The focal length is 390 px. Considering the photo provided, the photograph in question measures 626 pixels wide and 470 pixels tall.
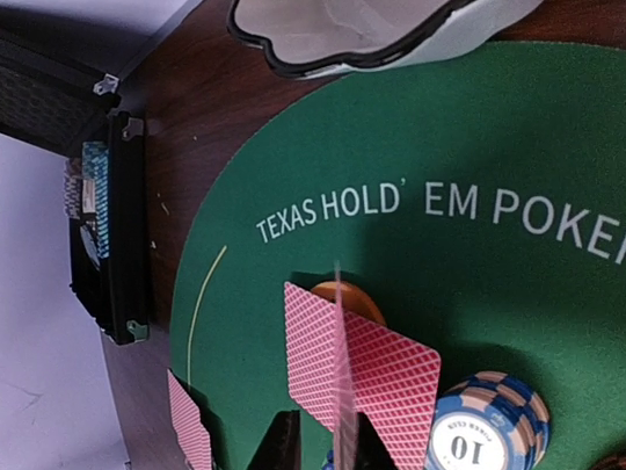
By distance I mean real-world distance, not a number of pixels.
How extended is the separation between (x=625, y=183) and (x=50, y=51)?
0.383 metres

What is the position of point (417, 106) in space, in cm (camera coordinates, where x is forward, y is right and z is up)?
(12.1, 3.4, 4.2)

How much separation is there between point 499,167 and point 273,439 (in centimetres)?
9.3

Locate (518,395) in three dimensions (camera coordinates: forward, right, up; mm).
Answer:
(99, 60, -48)

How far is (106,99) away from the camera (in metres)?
0.301

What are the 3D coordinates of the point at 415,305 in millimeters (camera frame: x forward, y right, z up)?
(131, 35, -24)

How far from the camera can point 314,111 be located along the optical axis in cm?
15.8

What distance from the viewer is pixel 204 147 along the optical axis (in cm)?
23.7

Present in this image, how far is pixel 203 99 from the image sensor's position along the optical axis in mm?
234

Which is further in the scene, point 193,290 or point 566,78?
point 193,290

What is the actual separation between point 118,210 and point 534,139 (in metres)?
0.317

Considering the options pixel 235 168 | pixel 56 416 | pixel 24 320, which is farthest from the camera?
pixel 56 416

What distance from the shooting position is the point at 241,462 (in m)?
0.247

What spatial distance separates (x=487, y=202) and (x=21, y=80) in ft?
1.250

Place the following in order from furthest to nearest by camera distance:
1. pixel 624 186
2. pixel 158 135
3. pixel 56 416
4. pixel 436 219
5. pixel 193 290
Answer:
pixel 56 416 > pixel 158 135 > pixel 193 290 > pixel 436 219 > pixel 624 186

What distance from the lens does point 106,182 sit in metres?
0.311

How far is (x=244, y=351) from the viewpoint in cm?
22.0

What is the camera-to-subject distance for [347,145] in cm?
14.6

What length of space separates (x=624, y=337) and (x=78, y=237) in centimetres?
61.2

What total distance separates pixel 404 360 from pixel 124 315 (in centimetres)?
27.9

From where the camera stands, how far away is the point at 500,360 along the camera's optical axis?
10.8 centimetres

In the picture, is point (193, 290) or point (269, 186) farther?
point (193, 290)

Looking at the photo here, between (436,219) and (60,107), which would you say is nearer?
(436,219)
